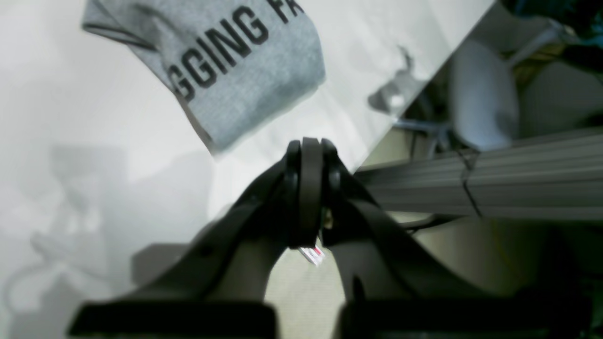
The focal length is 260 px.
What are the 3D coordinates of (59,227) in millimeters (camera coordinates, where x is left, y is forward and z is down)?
(190, 194, 42)

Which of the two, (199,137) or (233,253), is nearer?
(233,253)

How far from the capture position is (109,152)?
0.21 meters

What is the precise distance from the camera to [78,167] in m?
0.20

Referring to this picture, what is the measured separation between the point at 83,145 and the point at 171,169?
6.7 cm

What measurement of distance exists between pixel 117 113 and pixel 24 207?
0.10m

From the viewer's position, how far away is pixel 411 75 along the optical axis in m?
0.44

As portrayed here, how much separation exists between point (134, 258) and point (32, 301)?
69mm

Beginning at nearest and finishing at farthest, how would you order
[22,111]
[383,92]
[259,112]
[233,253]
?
[233,253] < [22,111] < [259,112] < [383,92]

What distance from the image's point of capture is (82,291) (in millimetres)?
199

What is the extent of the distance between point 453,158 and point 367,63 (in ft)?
0.61

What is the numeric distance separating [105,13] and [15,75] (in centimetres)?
8.6

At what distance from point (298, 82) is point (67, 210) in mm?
252

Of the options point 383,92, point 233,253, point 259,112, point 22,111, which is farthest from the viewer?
point 383,92

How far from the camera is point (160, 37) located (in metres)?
0.24

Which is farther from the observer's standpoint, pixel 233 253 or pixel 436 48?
pixel 436 48

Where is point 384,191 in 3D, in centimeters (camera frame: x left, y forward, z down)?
(-12.2, 40.4, 3.0)

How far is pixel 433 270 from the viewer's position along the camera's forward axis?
5.8 cm

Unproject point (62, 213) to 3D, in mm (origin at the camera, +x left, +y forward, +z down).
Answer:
(189, 196, 32)

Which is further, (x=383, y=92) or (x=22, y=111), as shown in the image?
(x=383, y=92)

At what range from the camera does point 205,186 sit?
249 mm

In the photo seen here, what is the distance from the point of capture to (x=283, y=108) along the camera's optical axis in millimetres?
299

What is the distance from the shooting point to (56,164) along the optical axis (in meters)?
0.20
